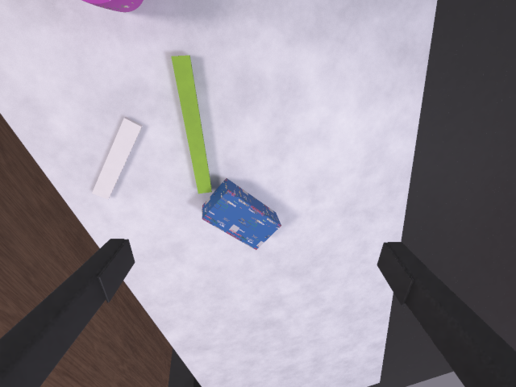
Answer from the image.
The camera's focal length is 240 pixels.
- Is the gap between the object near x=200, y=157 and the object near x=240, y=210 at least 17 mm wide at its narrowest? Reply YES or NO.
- NO
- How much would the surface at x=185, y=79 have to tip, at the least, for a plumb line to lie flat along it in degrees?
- ~90°
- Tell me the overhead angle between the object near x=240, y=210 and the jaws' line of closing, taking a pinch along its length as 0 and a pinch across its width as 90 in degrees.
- ~42°
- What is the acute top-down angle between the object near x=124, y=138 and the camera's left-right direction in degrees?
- ~56°
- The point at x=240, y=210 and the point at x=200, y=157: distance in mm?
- ~104 mm
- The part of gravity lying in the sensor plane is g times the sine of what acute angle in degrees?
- ~31°
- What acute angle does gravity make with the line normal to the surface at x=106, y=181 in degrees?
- ~0°
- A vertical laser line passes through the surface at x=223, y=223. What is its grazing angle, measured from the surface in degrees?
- ~90°
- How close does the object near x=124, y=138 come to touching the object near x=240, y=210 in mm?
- ~134 mm
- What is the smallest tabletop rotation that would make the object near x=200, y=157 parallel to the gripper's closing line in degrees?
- ~87°
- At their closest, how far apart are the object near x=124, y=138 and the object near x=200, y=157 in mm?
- ~59 mm
